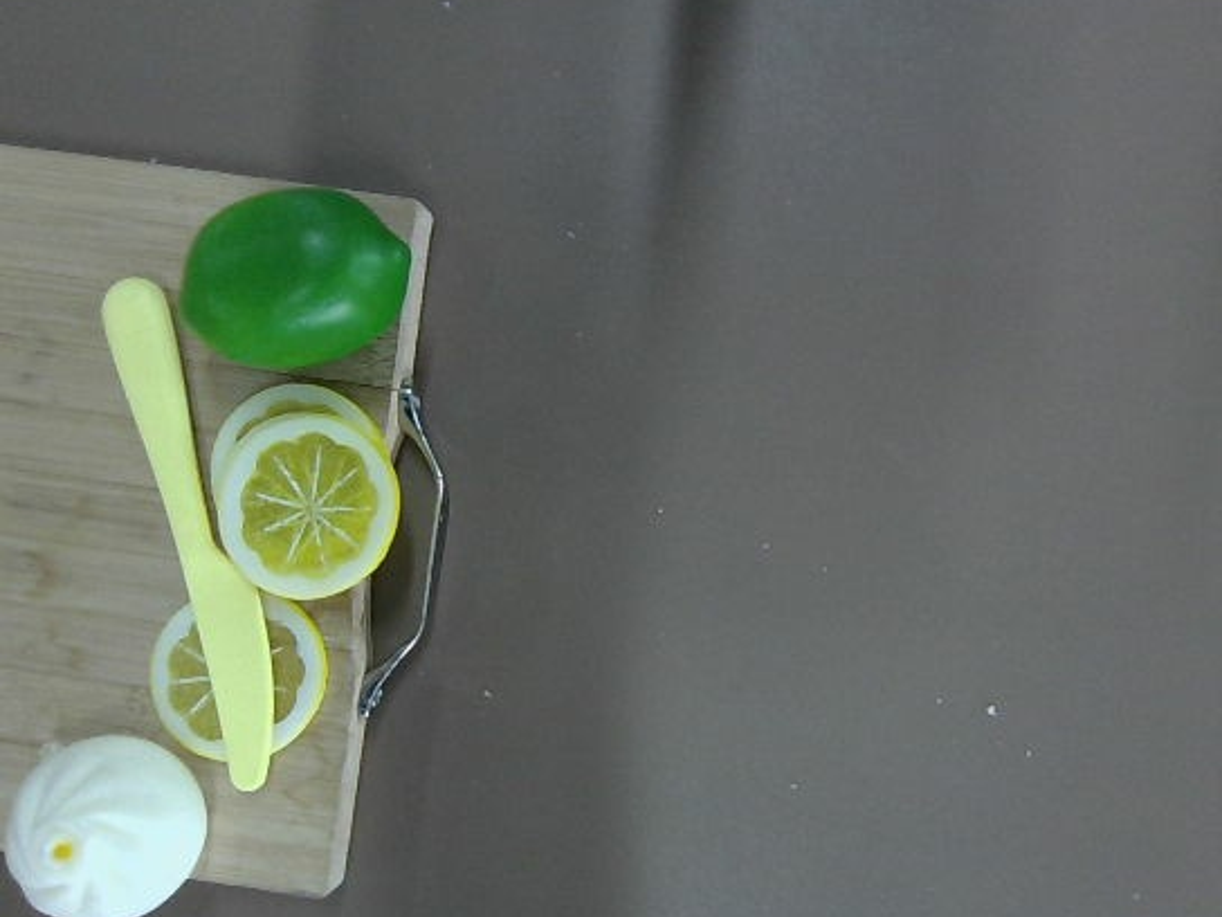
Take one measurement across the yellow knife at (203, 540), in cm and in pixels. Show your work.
True size ~ 16.6 cm
Opposite edges: (130, 280), (266, 765)
Size in pixels = sqrt((266 - 130)**2 + (765 - 280)**2) = 504 px
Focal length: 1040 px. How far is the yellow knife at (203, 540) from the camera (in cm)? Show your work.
Depth = focal length * true size / size in pixels = 1040 * 16.6 / 504 = 34.3 cm
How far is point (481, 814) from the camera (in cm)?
36.6
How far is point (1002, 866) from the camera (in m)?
0.37
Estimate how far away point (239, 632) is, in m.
0.34
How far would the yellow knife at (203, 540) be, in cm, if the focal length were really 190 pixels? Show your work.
Depth = focal length * true size / size in pixels = 190 * 16.6 / 504 = 6.3 cm
